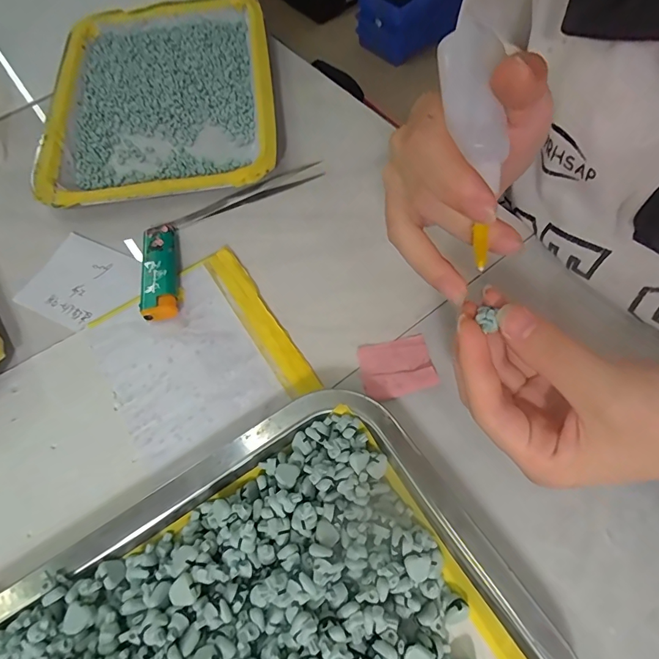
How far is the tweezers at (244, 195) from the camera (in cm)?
32.7
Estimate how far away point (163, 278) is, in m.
0.283
